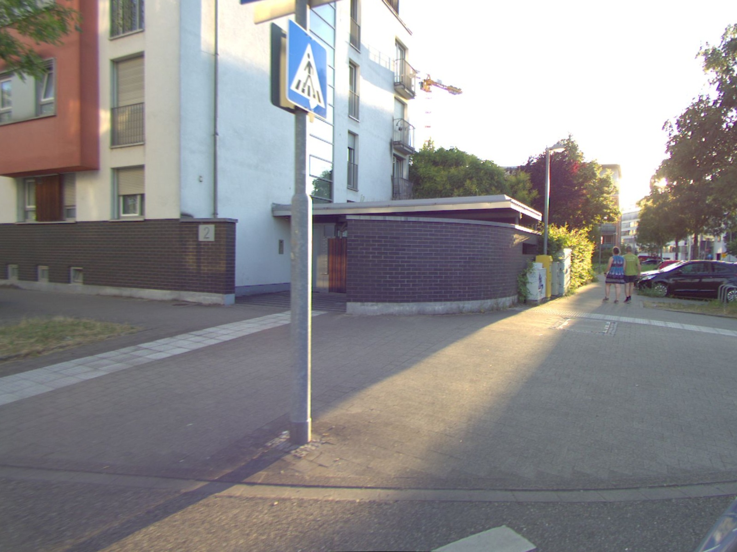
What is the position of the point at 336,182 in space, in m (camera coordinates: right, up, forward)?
(-1.21, 3.47, 17.68)

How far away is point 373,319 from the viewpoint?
8.83 meters

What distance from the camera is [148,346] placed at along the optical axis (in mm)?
6633

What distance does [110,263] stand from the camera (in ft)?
41.3

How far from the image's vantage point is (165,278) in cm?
1169

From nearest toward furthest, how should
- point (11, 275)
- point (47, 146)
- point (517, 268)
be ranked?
1. point (517, 268)
2. point (47, 146)
3. point (11, 275)

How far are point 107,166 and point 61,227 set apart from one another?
263 centimetres

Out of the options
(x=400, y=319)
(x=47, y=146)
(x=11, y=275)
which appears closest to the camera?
(x=400, y=319)

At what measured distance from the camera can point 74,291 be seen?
1347 centimetres

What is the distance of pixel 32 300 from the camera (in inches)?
451

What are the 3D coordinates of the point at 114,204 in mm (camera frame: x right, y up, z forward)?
(-6834, 1873, 12613)

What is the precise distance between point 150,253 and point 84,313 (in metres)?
2.83

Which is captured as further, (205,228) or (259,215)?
(259,215)

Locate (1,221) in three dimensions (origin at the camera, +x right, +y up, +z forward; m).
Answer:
(-11.70, 1.66, 15.04)

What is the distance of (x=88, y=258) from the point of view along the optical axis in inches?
515

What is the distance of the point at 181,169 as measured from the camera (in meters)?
11.3

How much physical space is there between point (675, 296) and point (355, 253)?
1301 centimetres

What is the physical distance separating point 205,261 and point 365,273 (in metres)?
4.14

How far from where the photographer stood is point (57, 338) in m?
6.87

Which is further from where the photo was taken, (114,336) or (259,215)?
(259,215)

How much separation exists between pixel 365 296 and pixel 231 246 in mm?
5313

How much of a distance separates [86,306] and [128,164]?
3.87 metres

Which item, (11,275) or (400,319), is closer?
(400,319)
